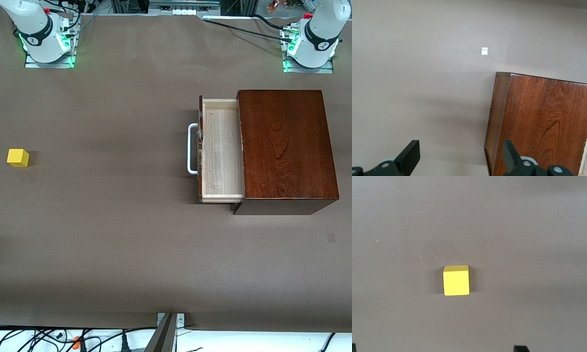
The distance between the lens and the point at (420, 267) is 22.2 inches.
The distance between the lens and the point at (507, 311) is 23.3 inches.
The distance between the lens and the yellow block seen at (455, 281) is 20.5 inches.
The distance between the lens and the point at (553, 206) is 21.3 inches.
The distance between the lens and the point at (439, 350) is 24.0 inches.
